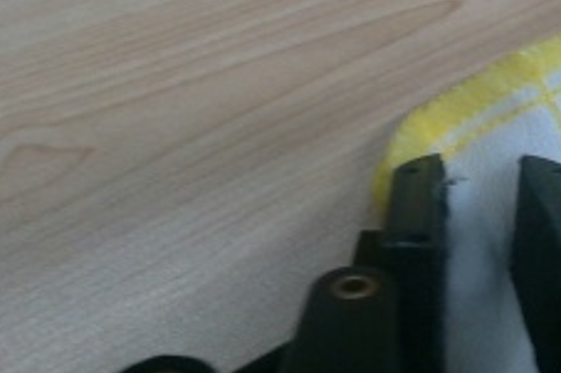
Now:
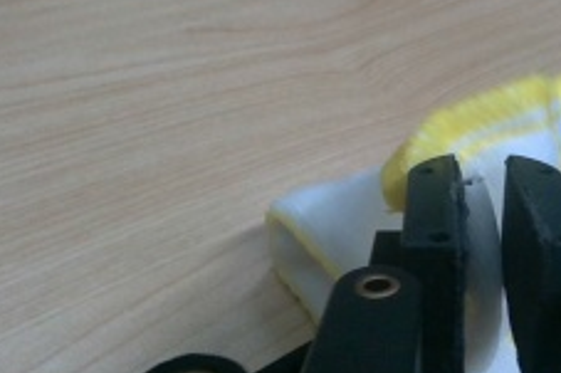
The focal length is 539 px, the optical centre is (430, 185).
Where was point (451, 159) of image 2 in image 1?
moved
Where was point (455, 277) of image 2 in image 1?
on the gripper
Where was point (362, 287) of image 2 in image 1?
on the gripper
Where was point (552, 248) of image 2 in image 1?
on the gripper
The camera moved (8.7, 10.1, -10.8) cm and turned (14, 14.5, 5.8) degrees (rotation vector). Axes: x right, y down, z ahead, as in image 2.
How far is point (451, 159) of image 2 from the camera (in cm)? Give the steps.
In image 1: it moved, so can't triangulate
Depth ≈ 10.8 cm
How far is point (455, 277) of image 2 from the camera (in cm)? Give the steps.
In image 1: it moves with the camera, so can't triangulate
Depth ≈ 7.8 cm
